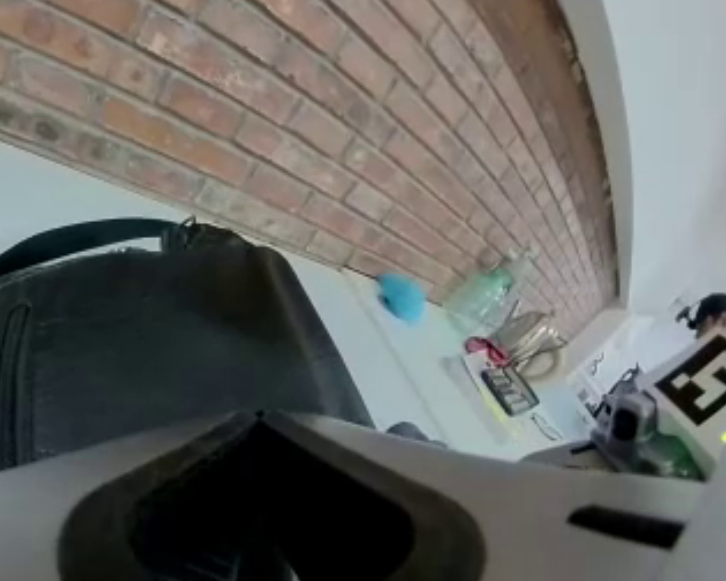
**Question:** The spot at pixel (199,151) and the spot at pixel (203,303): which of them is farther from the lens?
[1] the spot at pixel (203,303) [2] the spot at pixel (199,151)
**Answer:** [2] the spot at pixel (199,151)

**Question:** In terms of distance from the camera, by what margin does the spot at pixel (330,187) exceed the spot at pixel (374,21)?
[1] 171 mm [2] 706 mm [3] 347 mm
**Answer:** [1] 171 mm

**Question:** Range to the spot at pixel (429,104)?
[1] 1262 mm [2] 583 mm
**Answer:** [2] 583 mm

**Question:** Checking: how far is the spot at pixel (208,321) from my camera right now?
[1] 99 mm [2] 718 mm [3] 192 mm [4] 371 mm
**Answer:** [3] 192 mm

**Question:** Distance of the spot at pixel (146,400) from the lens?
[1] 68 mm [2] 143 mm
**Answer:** [2] 143 mm

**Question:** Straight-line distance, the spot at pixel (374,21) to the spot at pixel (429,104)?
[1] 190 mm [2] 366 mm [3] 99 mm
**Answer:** [1] 190 mm

